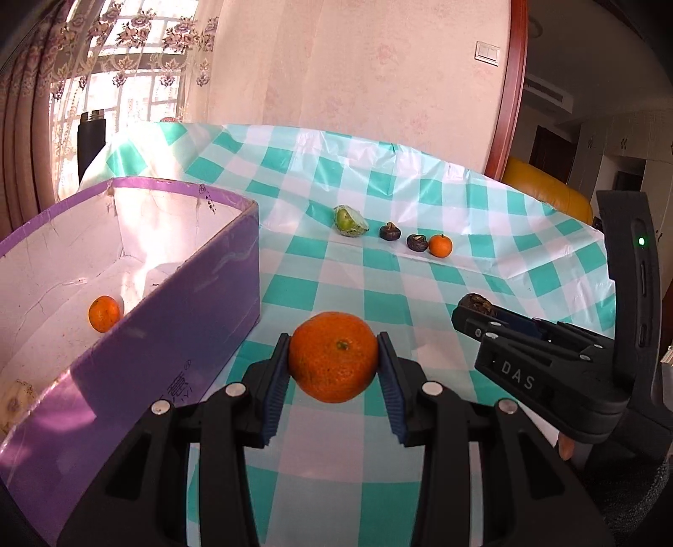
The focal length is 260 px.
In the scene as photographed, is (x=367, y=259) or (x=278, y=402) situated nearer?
(x=278, y=402)

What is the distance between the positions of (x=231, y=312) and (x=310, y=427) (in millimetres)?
104

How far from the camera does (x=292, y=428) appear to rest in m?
0.165

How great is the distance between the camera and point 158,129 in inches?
11.04

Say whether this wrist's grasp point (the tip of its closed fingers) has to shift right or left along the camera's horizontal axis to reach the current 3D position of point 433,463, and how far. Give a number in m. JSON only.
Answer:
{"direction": "right", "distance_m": 0.024}

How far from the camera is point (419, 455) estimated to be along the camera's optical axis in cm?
15.5

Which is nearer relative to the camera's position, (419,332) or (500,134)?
(419,332)

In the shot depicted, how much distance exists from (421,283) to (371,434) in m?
0.239

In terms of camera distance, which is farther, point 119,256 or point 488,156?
point 488,156

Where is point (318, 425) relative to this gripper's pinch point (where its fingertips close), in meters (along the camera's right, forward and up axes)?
(-0.013, 0.040, -0.076)

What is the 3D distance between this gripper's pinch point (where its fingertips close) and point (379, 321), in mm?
157

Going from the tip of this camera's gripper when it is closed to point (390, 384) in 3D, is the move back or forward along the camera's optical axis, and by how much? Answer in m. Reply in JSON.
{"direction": "back", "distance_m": 0.044}

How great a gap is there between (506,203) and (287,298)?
1.716ft

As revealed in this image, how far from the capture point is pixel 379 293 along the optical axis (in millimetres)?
323

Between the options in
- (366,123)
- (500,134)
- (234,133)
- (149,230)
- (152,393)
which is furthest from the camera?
(366,123)

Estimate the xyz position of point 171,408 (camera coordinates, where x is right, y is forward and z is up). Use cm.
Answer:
(-5.1, 6.1, -4.1)

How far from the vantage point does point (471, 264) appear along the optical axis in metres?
0.445

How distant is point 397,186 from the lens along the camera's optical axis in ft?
1.681

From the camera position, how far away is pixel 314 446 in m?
0.156

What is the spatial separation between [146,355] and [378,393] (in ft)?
0.580

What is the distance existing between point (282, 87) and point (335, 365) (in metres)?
1.045

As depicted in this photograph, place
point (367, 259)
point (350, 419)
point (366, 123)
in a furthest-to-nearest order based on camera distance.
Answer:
point (366, 123) → point (367, 259) → point (350, 419)

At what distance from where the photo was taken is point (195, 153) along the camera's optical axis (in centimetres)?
37.6

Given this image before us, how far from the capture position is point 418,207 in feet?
1.673

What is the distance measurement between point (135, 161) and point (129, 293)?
7.42 inches

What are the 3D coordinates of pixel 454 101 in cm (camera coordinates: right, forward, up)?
(41.4, 68.3, 61.2)

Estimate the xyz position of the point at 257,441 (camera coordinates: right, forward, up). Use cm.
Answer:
(-2.3, 6.2, -4.8)
